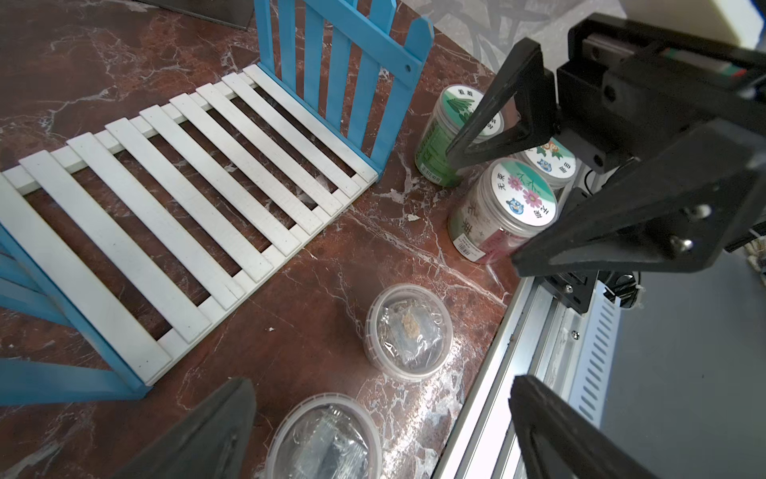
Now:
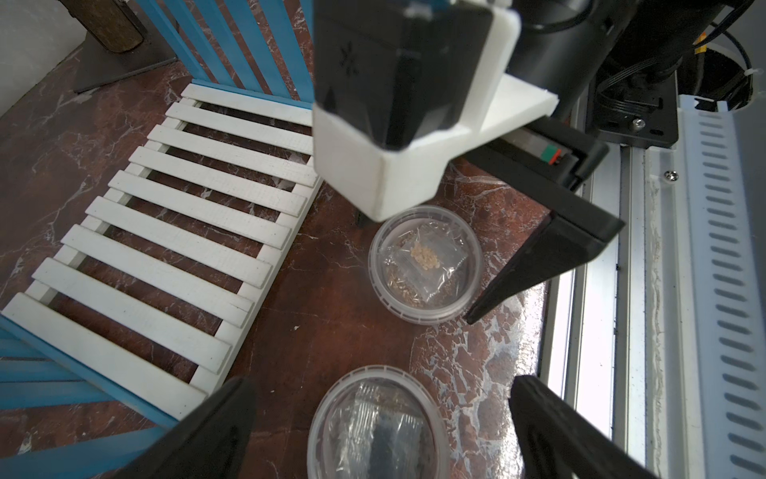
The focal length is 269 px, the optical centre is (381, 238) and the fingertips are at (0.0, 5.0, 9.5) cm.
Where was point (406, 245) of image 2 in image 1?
[400, 312]
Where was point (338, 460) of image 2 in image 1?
[293, 462]
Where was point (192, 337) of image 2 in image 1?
[177, 300]
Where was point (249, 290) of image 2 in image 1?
[246, 280]
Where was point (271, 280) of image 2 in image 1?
[266, 279]
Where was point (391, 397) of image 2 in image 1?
[346, 424]
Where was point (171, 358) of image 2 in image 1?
[139, 307]
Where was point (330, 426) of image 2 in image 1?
[295, 432]
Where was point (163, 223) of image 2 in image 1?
[179, 174]
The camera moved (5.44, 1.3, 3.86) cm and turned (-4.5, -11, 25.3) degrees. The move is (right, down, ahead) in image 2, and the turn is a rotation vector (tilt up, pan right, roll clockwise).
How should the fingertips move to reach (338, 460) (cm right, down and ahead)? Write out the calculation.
Match in image 1: (293, 462)
Lens distortion: small
Corrected for the turn = (293, 462) rotated by (4.5, 11, -25.3) degrees = (440, 431)
Shift in x = 440 - 338 = 102 px
Pixels from centre = 440 - 381 = 59 px
Depth = (focal length × move right - pixels from centre × move ahead) / shift = (269 × 5.44 - 59 × 3.86) / 102 = (1463.36 - 227.74) / 102 = 1235.62 / 102 = 12.1 cm
Right of the camera ≈ -1.9 cm
Down from the camera ≈ 9.4 cm
Offset = (right, down, depth) - fingertips = (-1.9, 9.4, 12.1) - (0.0, 5.0, 9.5) = (-1.9, 4.4, 2.6) cm
Between the fingers? no
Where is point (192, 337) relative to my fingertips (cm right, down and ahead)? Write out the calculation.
Match in image 1: (177, 300)
Lens distortion: small
Corrected for the turn = (177, 300) rotated by (4.5, 11, -25.3) degrees = (285, 334)
Shift in x = 285 - 192 = 93 px
Pixels from centre = 285 - 381 = -96 px
Depth = (focal length × move right - pixels from centre × move ahead) / shift = (269 × 5.44 - (-96) × 3.86) / 93 = (1463.36 - (-370.56)) / 93 = 1833.92 / 93 = 19.7 cm
Right of the camera ≈ -13.8 cm
Down from the camera ≈ 6.8 cm
Offset = (right, down, depth) - fingertips = (-13.8, 6.8, 19.7) - (0.0, 5.0, 9.5) = (-13.8, 1.8, 10.2) cm
Between the fingers? no
